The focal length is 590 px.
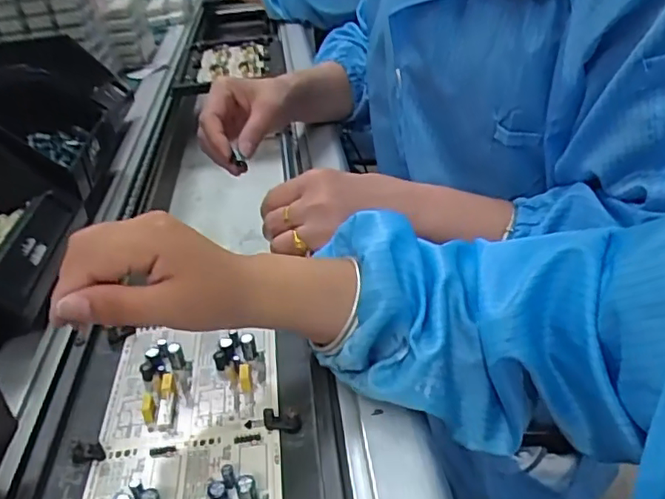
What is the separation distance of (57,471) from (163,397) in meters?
0.068

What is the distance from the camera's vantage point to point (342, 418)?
0.338m

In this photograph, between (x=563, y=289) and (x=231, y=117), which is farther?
(x=231, y=117)

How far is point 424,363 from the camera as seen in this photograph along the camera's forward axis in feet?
1.025

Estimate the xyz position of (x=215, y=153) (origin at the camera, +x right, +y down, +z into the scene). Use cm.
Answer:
(-10.9, -8.9, 55.0)

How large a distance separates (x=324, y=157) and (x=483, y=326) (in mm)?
379

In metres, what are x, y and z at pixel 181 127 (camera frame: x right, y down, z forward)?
(-0.239, -0.193, 0.938)

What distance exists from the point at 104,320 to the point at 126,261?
3.0cm

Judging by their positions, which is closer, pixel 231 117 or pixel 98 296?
pixel 98 296

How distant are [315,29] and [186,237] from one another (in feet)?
3.063

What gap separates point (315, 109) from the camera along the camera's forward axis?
2.241 ft

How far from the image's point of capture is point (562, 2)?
0.417 metres

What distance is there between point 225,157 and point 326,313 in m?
0.254

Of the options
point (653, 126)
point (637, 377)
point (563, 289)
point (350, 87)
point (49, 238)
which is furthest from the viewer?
point (350, 87)

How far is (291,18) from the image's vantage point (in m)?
1.097

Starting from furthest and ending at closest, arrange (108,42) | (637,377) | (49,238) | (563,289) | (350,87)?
1. (108,42)
2. (350,87)
3. (49,238)
4. (563,289)
5. (637,377)

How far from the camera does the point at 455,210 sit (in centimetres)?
47.6

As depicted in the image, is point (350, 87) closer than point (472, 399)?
No

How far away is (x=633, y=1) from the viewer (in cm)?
37.2

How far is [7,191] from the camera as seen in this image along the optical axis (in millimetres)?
477

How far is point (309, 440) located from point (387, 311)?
8.7 centimetres

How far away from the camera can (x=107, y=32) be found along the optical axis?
0.876 meters

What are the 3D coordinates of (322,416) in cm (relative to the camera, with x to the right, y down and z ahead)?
(-0.6, 9.6, 34.2)
